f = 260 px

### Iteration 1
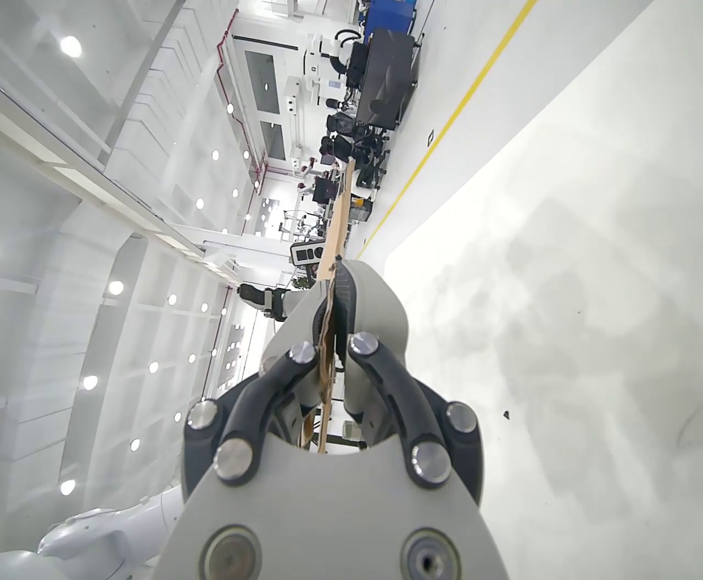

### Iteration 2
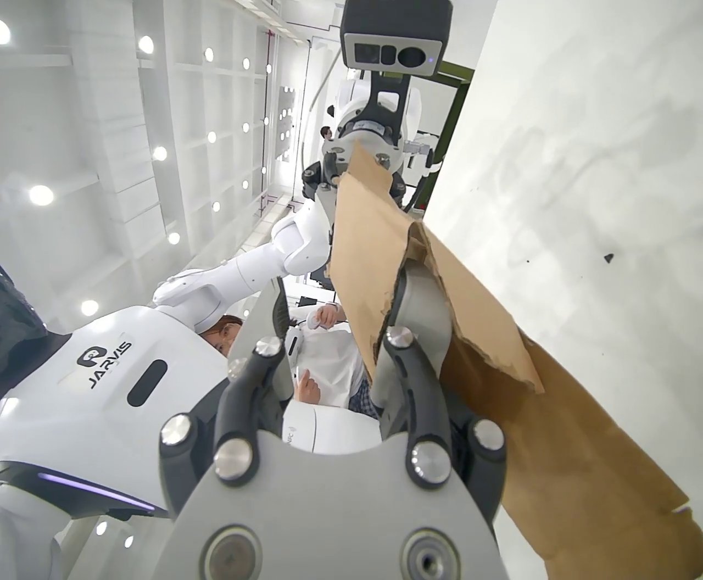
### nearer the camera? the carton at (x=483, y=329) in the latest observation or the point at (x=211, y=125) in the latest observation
carton at (x=483, y=329) in the latest observation


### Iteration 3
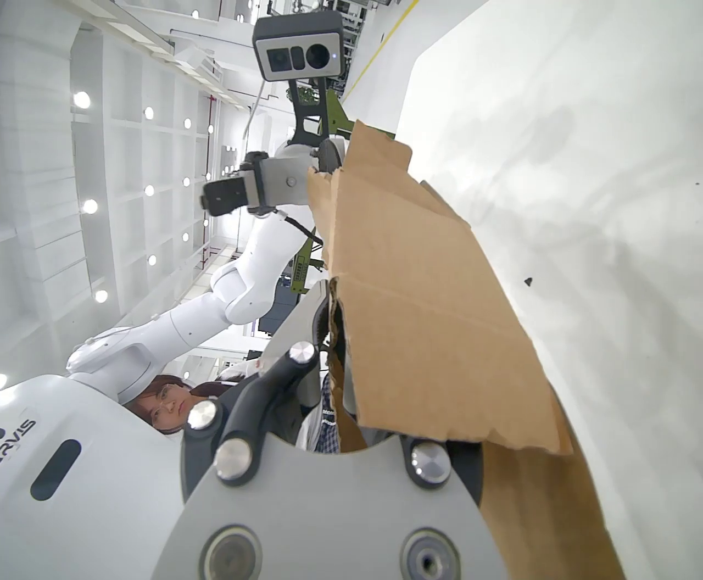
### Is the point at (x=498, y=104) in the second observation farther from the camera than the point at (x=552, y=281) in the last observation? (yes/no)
Yes.

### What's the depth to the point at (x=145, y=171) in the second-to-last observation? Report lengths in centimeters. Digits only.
361.7

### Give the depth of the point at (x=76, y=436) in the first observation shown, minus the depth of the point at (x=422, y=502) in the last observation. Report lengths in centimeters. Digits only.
306.7

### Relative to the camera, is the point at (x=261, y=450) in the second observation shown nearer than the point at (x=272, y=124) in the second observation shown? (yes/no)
Yes.

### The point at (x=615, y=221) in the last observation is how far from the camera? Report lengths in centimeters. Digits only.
16.4

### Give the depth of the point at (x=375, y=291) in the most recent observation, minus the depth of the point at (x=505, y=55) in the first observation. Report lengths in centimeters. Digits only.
-117.3

